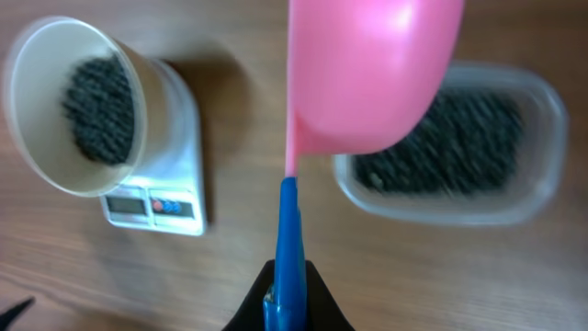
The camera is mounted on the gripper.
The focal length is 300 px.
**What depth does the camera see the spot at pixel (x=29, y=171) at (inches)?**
18.1

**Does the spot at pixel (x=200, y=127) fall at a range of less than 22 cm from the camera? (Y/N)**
N.

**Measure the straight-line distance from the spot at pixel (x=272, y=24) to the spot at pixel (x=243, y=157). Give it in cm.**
15.2

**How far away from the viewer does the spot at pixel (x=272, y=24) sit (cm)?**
32.0

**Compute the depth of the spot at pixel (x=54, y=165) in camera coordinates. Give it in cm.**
32.2

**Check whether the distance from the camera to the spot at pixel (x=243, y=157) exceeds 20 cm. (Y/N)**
Y.

